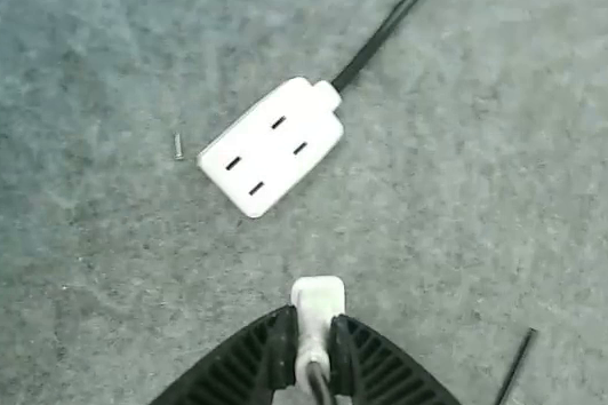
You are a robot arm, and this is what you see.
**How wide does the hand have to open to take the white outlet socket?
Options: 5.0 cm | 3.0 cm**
3.0 cm

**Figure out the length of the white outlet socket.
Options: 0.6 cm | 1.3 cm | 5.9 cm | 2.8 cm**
5.9 cm

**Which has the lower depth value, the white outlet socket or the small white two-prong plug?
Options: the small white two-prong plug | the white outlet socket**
the small white two-prong plug

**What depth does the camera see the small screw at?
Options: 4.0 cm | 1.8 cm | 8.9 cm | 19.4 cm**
19.4 cm

